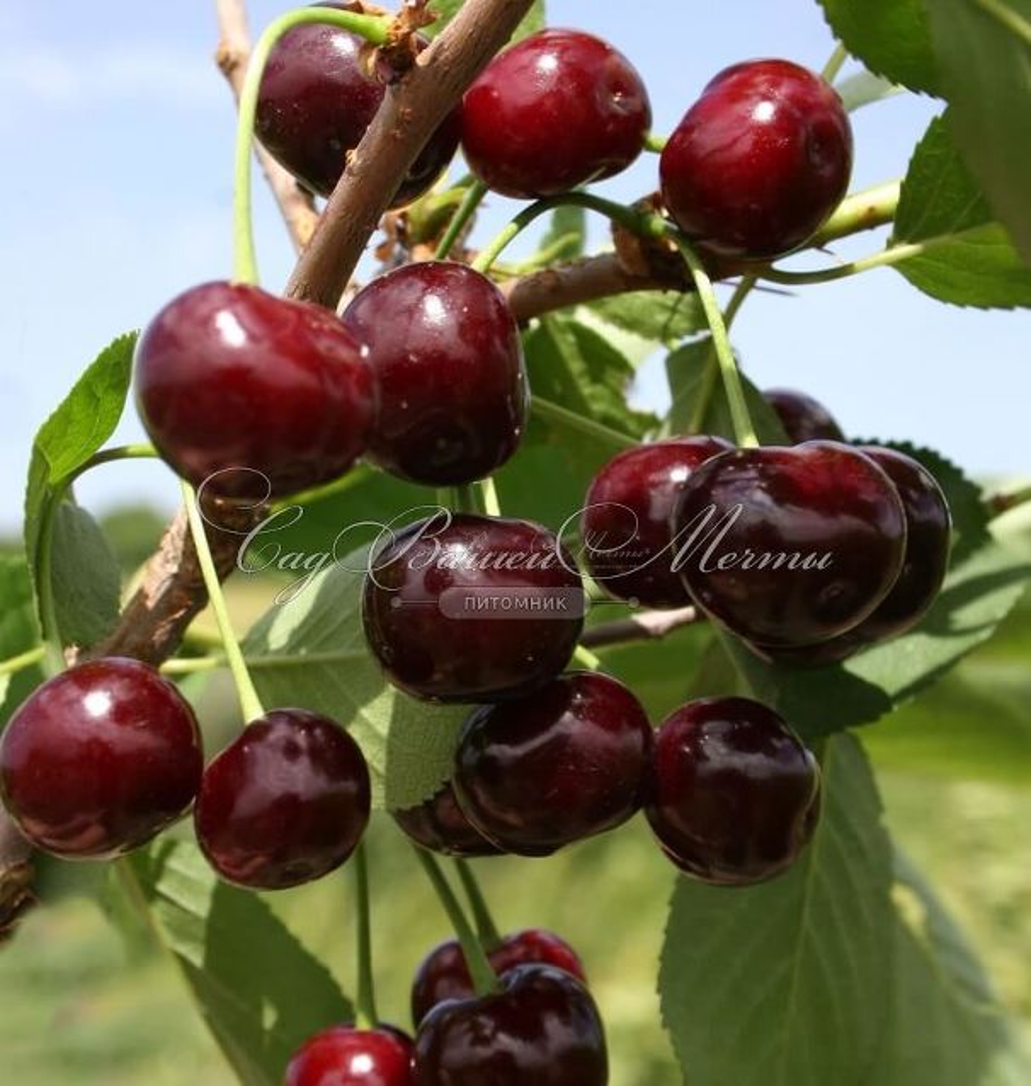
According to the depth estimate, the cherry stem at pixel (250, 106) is 0.271 m from the camera.
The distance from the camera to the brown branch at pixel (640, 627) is 0.364 m.
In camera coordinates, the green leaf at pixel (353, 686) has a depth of 0.328 m.
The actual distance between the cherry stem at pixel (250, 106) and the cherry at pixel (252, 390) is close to 0.045 m.
